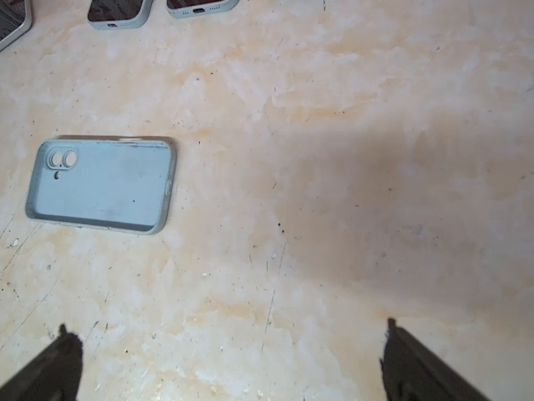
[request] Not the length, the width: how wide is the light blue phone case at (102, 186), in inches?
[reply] 3.1 in wide.
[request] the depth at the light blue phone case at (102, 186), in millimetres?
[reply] I'd estimate 277 mm.
